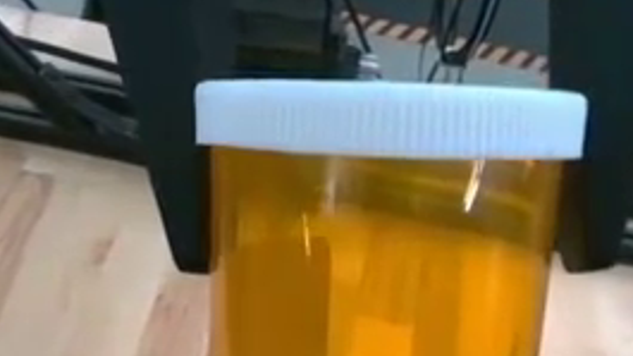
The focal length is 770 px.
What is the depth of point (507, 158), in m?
0.082
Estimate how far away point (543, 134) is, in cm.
8.0
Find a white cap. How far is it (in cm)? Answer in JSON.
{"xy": [302, 118], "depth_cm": 8.2}
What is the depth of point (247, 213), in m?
0.090
